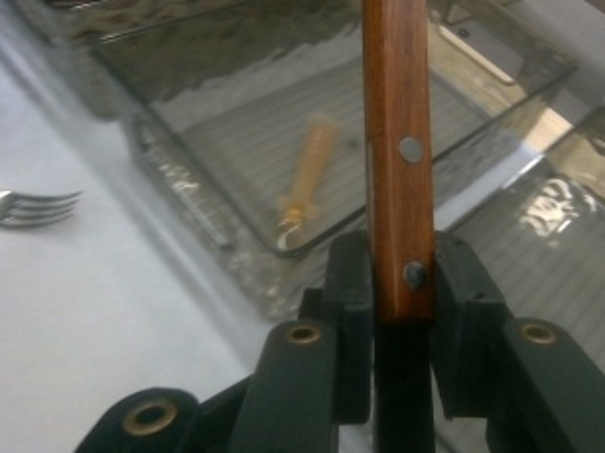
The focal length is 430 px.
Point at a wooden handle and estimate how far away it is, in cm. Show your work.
Position in the image: (397, 123)
Edges: (369, 162), (430, 160)
Size in the image = √((430 - 369)² + (162 - 160)²) = 61 px
Physical size ≈ 1.2 cm
Distance from the camera = focal length · physical size / size in the image = 430 · 1.2 / 61 = 8.5 cm
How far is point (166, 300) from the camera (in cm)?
22.5
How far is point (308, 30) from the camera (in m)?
0.310
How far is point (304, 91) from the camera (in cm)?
33.1
